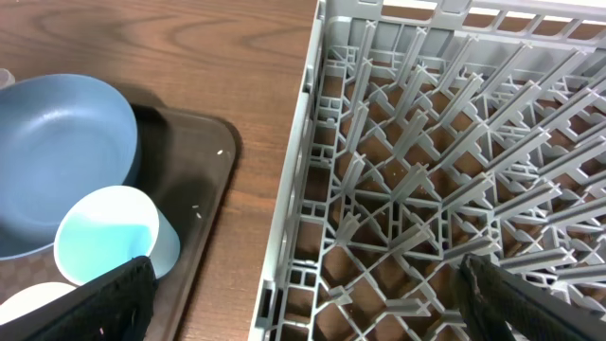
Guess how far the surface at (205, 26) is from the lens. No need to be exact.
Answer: Approximately 0.45 metres.
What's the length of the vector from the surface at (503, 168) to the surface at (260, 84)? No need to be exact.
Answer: Approximately 0.30 metres.
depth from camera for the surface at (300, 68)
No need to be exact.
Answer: Approximately 0.42 metres.
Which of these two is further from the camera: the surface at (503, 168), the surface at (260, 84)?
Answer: The surface at (260, 84).
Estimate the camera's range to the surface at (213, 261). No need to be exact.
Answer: Approximately 0.31 metres.
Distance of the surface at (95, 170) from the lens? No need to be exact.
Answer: Approximately 0.34 metres.
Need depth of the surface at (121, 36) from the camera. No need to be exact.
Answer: Approximately 0.44 metres.
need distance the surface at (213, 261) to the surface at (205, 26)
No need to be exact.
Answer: Approximately 0.34 metres.
